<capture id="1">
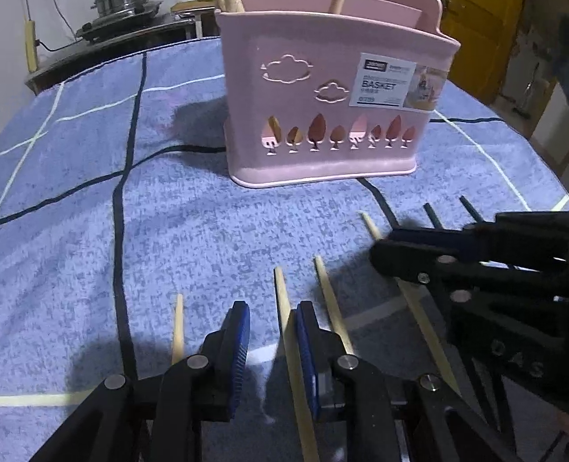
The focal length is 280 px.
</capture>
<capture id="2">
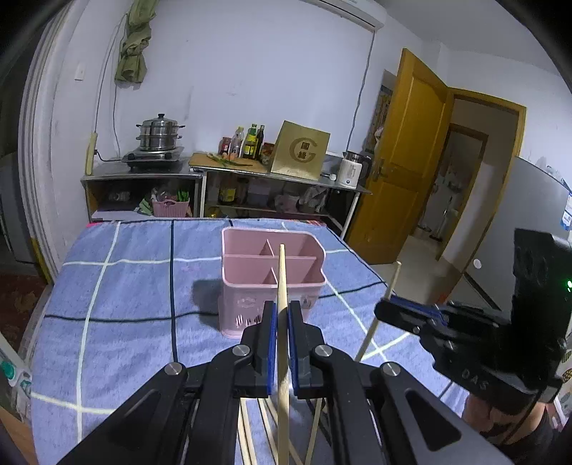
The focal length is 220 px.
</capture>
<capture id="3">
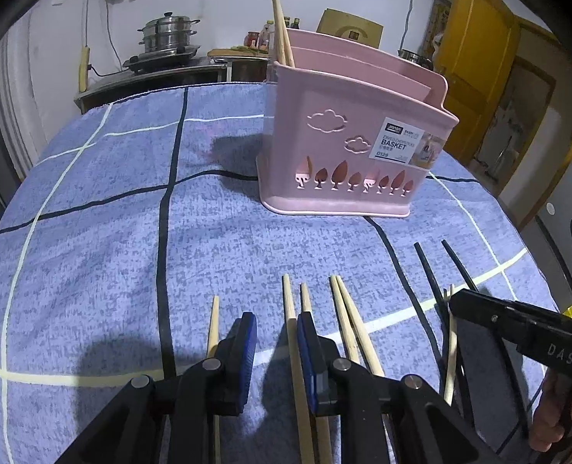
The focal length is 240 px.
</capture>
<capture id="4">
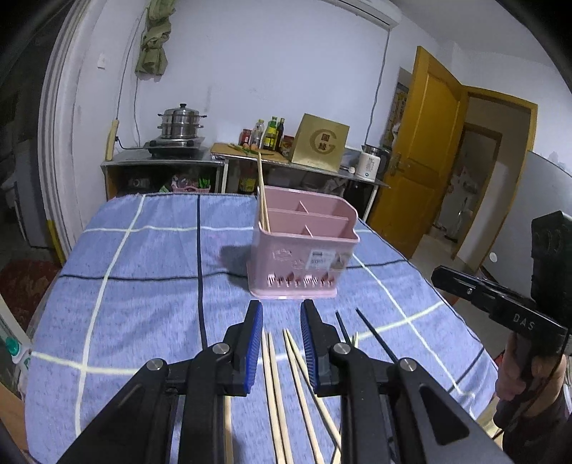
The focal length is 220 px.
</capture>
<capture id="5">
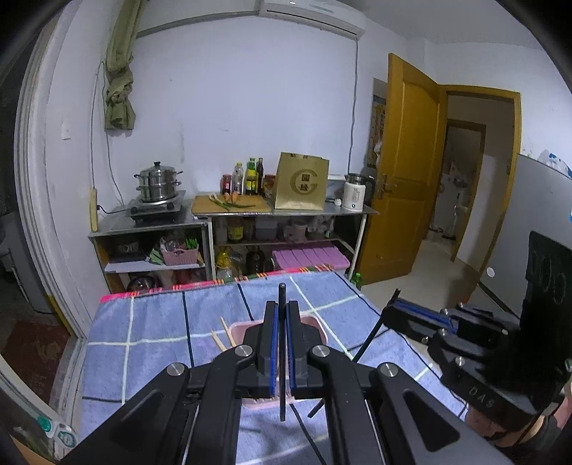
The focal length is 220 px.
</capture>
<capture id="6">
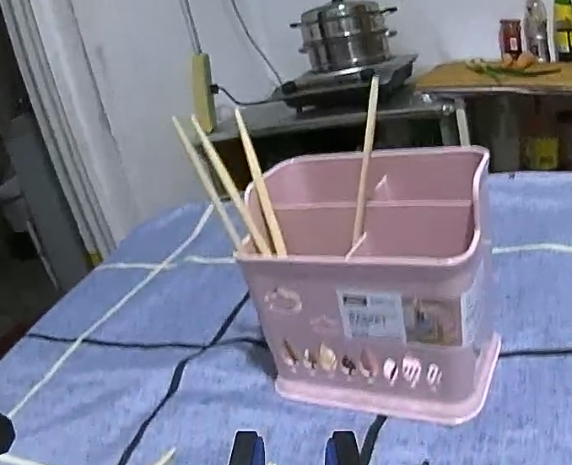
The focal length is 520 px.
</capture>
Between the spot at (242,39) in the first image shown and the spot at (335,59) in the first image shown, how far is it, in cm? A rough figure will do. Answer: Around 5cm
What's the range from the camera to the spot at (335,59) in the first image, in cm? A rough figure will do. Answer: Around 12cm
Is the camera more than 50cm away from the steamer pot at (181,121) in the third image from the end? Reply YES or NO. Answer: YES
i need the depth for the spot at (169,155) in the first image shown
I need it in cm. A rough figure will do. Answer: Around 18cm
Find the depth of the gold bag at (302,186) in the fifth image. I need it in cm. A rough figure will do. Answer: Around 120cm
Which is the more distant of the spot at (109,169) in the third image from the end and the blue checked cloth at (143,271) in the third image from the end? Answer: The spot at (109,169) in the third image from the end
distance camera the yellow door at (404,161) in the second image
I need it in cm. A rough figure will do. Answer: Around 147cm
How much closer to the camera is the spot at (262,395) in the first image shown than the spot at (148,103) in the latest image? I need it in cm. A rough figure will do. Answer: 123cm
